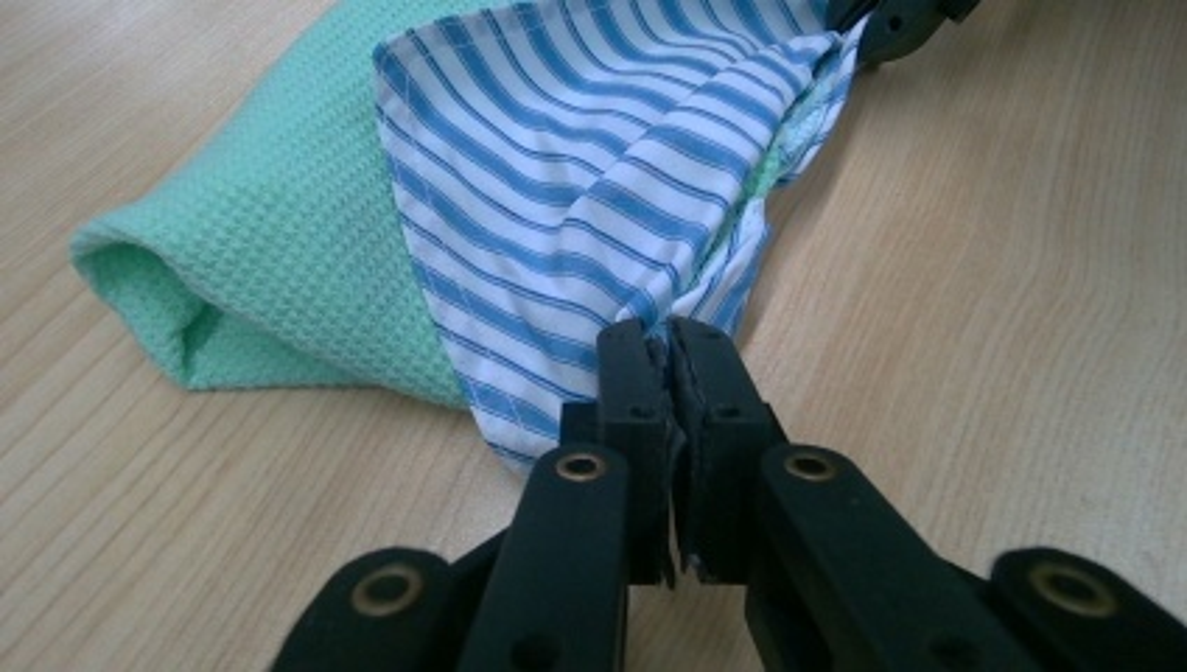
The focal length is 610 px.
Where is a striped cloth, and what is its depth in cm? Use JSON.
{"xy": [600, 121], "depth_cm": 15.7}
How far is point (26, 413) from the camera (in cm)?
13.1
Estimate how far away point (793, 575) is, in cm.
6.4
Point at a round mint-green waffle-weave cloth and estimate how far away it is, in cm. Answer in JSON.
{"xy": [250, 267], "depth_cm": 11.5}
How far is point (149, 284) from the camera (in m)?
0.126
